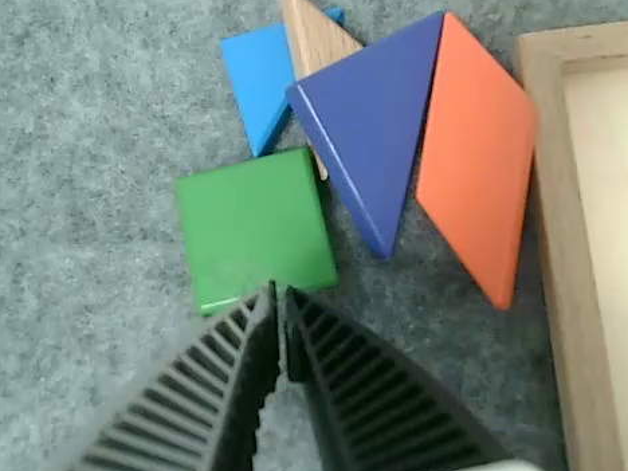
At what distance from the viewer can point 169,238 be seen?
161 mm

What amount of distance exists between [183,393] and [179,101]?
0.315ft

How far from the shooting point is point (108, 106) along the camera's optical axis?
0.563 ft

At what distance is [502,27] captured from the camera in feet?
0.52

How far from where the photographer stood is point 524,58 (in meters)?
0.15

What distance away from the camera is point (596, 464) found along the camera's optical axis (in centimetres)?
12.8

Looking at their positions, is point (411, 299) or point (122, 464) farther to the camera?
point (411, 299)

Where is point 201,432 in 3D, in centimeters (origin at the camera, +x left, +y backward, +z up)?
(1.6, -8.7, -2.8)

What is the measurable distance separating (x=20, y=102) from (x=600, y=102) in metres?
0.16

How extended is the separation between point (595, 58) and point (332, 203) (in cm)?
7.4

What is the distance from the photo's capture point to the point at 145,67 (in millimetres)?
172

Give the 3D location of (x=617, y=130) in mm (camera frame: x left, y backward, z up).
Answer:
(-76, -149, 26)

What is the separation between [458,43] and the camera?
149 millimetres

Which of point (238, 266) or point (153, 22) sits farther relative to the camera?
point (153, 22)

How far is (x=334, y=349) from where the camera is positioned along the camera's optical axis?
0.11 meters

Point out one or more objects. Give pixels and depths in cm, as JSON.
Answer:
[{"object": "green square", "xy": [254, 228], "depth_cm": 14.2}, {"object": "orange parallelogram", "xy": [477, 172], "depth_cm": 14.2}, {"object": "natural wood triangle", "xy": [314, 35], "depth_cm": 14.8}, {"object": "dark blue triangle", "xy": [371, 129], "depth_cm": 14.3}, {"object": "light blue triangle", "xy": [256, 81], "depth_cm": 15.8}]

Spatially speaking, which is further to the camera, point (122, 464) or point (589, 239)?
point (589, 239)

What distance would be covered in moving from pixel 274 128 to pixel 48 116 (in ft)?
0.22
